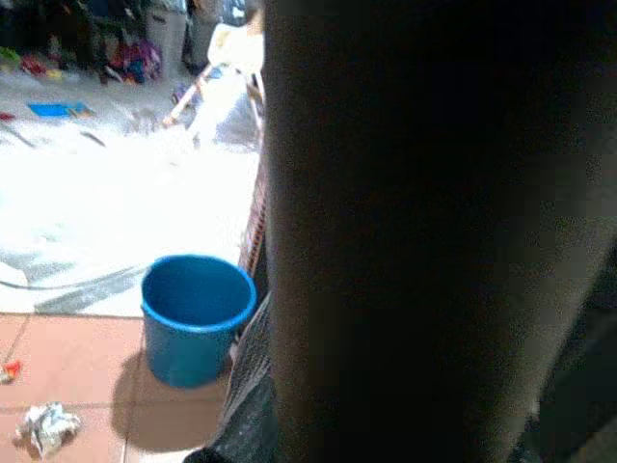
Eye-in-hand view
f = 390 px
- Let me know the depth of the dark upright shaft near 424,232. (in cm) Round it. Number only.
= 6
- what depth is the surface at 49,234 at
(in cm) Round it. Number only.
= 132
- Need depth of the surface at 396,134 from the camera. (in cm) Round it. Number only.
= 6
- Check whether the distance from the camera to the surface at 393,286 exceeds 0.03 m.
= Yes.
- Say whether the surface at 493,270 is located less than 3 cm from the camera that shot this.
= No.
